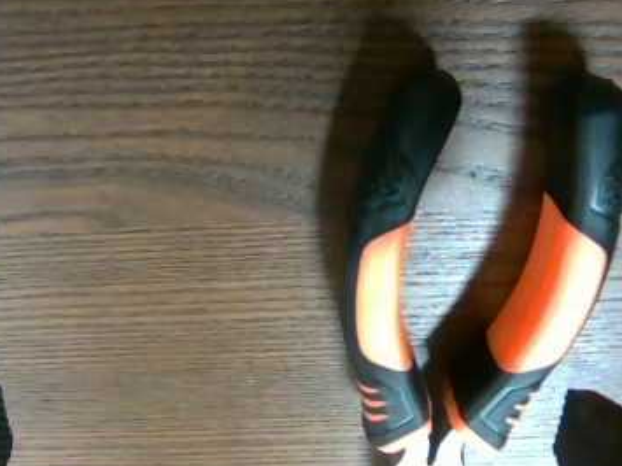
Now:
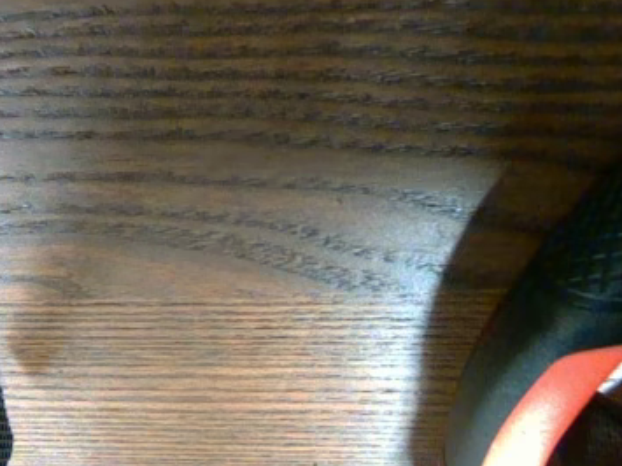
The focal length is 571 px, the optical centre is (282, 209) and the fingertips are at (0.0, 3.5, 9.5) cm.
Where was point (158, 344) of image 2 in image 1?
[171, 263]
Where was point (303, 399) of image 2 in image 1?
[276, 307]
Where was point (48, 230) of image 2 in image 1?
[100, 174]
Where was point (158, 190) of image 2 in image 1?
[177, 142]
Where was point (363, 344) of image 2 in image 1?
[316, 257]
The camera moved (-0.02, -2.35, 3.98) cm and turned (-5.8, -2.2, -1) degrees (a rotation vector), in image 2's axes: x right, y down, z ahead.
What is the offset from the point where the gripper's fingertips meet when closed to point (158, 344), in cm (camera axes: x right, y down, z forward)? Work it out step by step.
Same point in image 1: (171, 263)
Lens distortion: small
With the camera's turn undone = (171, 263) rotated by (5.8, 2.2, 1) degrees = (194, 203)
Shift in y = 203 - 344 = -141 px
Pixels from centre = 203 - 209 = -6 px
Depth = (focal length * move down - pixels from centre * move ahead) / shift = (571 * (-2.35) - (-6) * 3.98) / (-141) = (-1341.85 - (-23.88)) / (-141) = -1317.97 / (-141) = 9.3 cm
Right of the camera = (x - centre x) * depth / focal length = (158 - 282) * 9.3 / 571 = -2.0 cm
Down from the camera = (y - centre y) * depth / focal length = (344 - 209) * 9.3 / 571 = 2.2 cm
From the fingertips = (right, down, depth) - fingertips = (-2.0, 2.2, 9.3) - (0.0, 3.5, 9.5) = (-2.0, -1.3, -0.2) cm
Would the fingertips close on that exact spot? maybe
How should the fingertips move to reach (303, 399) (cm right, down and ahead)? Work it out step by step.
Same point in image 1: (276, 307)
Lens distortion: small
With the camera's turn undone = (276, 307) rotated by (5.8, 2.2, 1) degrees = (297, 248)
Shift in y = 248 - 399 = -151 px
Pixels from centre = 248 - 209 = 39 px
Depth = (focal length * move down - pixels from centre * move ahead) / shift = (571 * (-2.35) - 39 * 3.98) / (-151) = (-1341.85 - 155.22) / (-151) = -1497.07 / (-151) = 9.9 cm
Right of the camera = (x - centre x) * depth / focal length = (303 - 282) * 9.9 / 571 = 0.4 cm
Down from the camera = (y - centre y) * depth / focal length = (399 - 209) * 9.9 / 571 = 3.3 cm
From the fingertips = (right, down, depth) - fingertips = (0.4, 3.3, 9.9) - (0.0, 3.5, 9.5) = (0.4, -0.2, 0.4) cm
Would the fingertips close on that exact spot? yes
